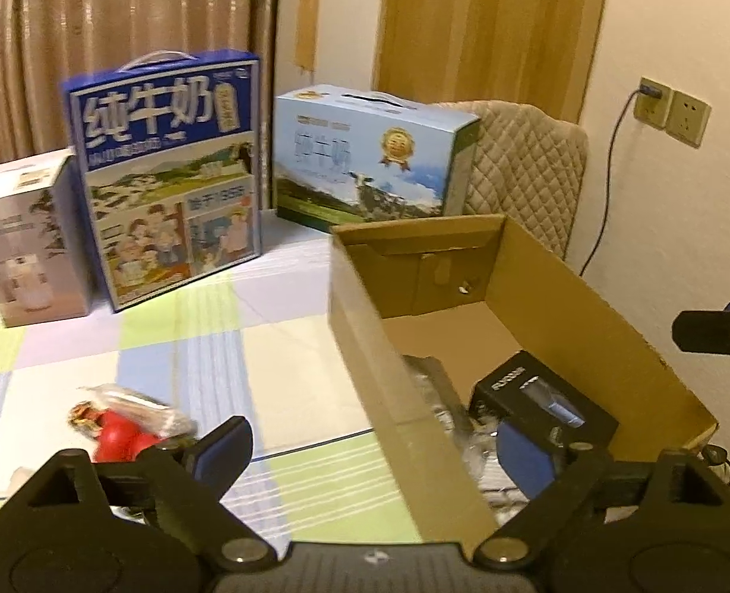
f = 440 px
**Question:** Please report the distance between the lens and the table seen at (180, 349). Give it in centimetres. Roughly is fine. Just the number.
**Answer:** 46

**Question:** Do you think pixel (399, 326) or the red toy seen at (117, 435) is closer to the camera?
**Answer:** red toy seen at (117, 435)

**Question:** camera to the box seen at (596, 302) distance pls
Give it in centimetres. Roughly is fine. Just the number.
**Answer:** 38

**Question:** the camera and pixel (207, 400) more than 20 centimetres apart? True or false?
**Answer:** True.

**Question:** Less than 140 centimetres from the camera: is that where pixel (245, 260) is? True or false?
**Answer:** True.

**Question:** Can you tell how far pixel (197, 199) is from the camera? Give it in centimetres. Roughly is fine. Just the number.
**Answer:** 50

